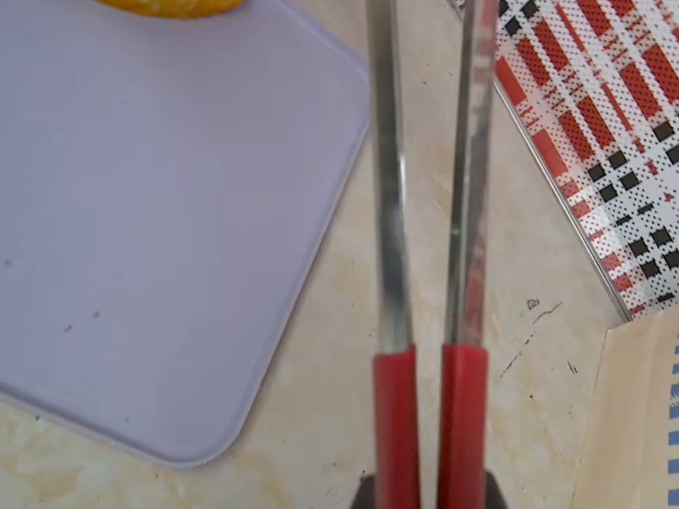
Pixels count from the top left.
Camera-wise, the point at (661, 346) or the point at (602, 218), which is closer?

The point at (661, 346)

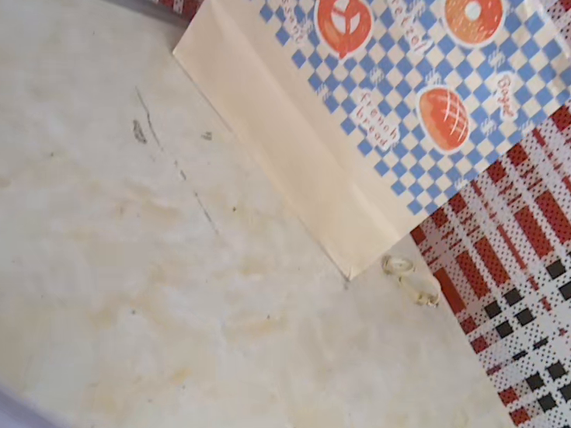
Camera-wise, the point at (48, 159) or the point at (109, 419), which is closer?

The point at (109, 419)

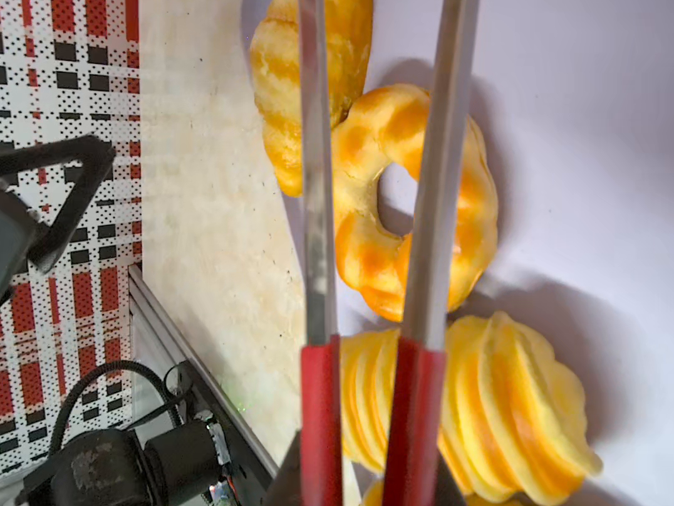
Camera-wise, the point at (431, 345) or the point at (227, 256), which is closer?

The point at (431, 345)

